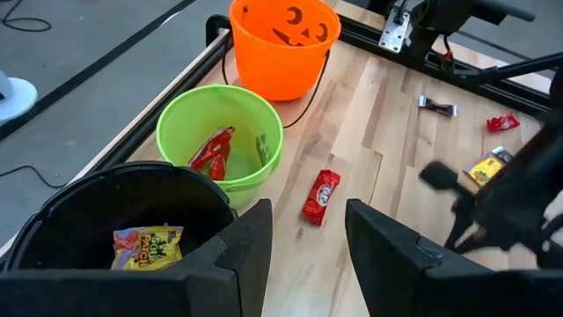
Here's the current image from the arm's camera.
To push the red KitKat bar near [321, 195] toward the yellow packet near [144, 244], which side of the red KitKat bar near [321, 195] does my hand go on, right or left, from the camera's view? Right.
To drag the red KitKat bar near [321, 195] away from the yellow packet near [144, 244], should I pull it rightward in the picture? Yes.
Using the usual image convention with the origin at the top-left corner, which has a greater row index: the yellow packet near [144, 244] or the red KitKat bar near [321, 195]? The yellow packet.
